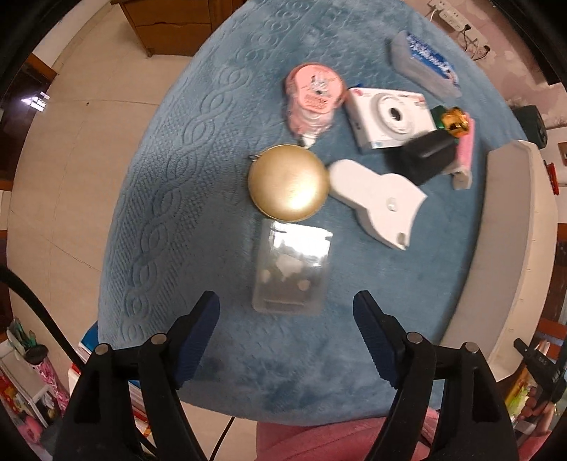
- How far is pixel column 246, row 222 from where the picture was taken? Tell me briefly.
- Approximately 157 millimetres.
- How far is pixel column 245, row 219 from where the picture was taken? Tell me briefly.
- Approximately 156 millimetres.
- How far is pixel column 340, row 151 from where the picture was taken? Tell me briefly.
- Approximately 163 millimetres.
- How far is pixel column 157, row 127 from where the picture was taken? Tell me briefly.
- Approximately 138 millimetres.
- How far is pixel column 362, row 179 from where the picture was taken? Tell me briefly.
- Approximately 152 millimetres.
